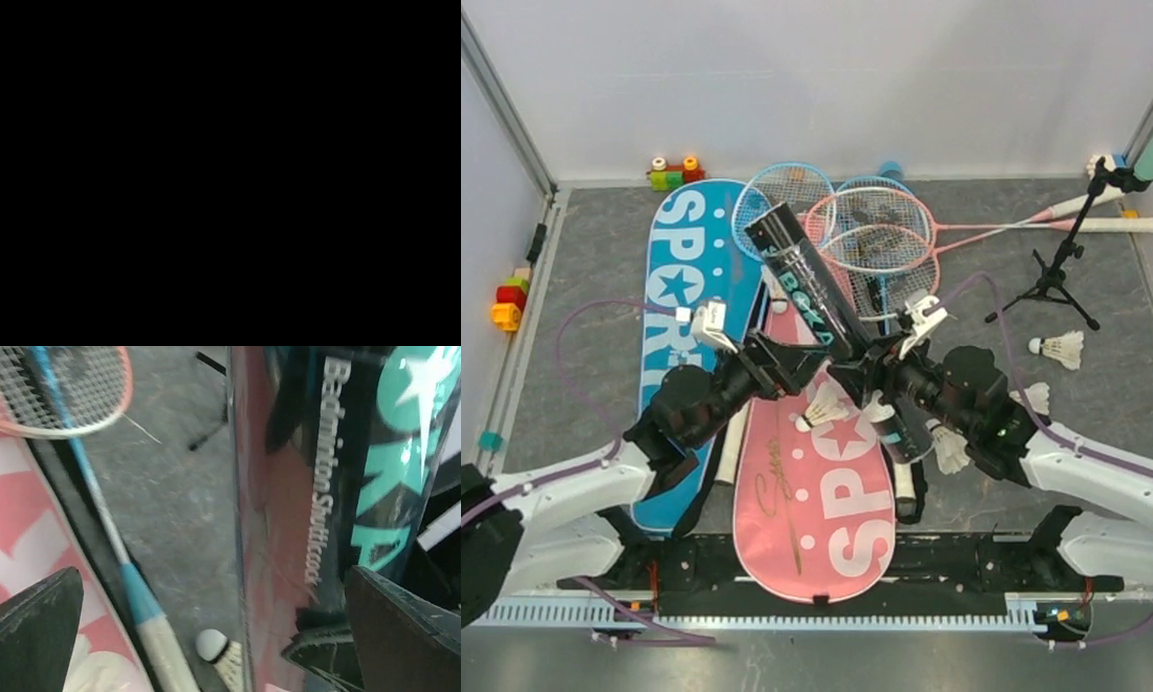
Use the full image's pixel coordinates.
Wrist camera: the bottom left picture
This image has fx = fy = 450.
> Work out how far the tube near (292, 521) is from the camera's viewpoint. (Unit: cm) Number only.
13.7
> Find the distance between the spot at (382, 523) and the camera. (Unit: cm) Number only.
13.4
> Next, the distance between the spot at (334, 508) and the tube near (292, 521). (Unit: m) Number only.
0.014
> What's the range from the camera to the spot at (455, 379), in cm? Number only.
11.0
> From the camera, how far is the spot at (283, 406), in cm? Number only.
11.3
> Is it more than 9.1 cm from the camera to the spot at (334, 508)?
yes
